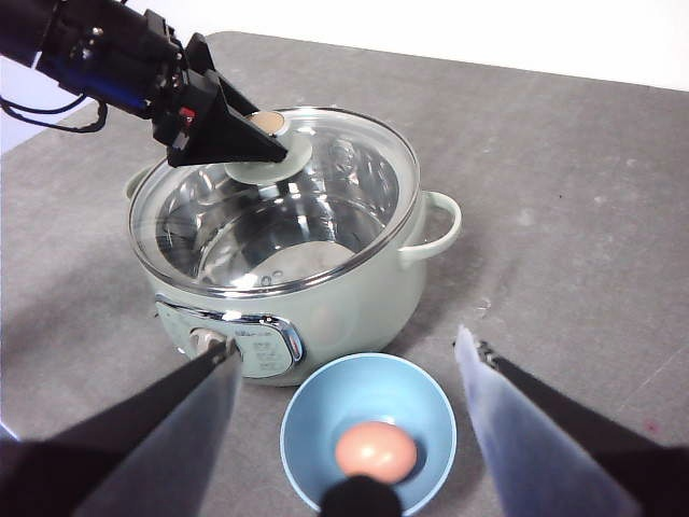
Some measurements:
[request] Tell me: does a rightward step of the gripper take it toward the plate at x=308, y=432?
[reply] no
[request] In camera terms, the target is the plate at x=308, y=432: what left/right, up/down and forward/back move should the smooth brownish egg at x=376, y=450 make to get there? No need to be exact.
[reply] left: 5cm, up: 1cm, forward: 2cm
